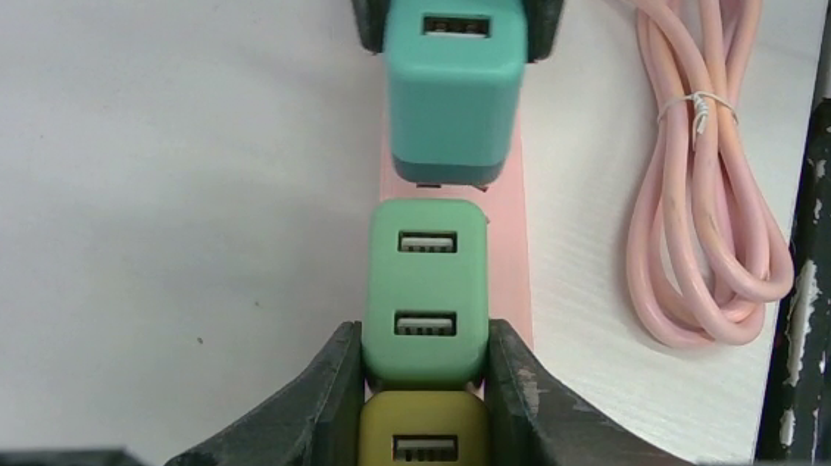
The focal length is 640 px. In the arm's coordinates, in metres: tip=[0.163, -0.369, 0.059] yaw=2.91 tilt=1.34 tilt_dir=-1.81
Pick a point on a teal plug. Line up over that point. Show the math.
Teal plug: pixel (455, 38)
Going straight down, the gripper lands at: (428, 334)
Offset right in the image ≈ 0.004 m
Offset up in the image ≈ 0.034 m
Image right, in the arm's axes = (cos(yaw), sin(yaw)) = (cos(2.91), sin(2.91)) = (-0.973, 0.230)
Image up, in the arm's axes = (-sin(yaw), cos(yaw)) = (-0.230, -0.973)
Move = offset right * image right + offset up * image up = 0.004 * (-0.973, 0.230) + 0.034 * (-0.230, -0.973) = (-0.012, -0.032) m
New position = tip + move = (0.163, -0.369) + (-0.012, -0.032) = (0.151, -0.401) m
Distance to move = sqrt((-0.012)^2 + (-0.032)^2) = 0.034 m
Lined up already (within 0.02 m)? 0.034 >= 0.02, so no
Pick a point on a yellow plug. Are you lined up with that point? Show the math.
Yellow plug: pixel (424, 450)
Going straight down, the gripper lands at: (428, 334)
Offset right in the image ≈ -0.001 m
Offset up in the image ≈ -0.030 m
Image right, in the arm's axes = (cos(yaw), sin(yaw)) = (cos(2.91), sin(2.91)) = (-0.973, 0.230)
Image up, in the arm's axes = (-sin(yaw), cos(yaw)) = (-0.230, -0.973)
Move = offset right * image right + offset up * image up = -0.001 * (-0.973, 0.230) + (-0.030) * (-0.230, -0.973) = (0.008, 0.029) m
New position = tip + move = (0.163, -0.369) + (0.008, 0.029) = (0.171, -0.340) m
Distance to move = sqrt(0.008^2 + 0.029^2) = 0.030 m
Lined up (within 0.02 m)? 0.030 >= 0.02, so no
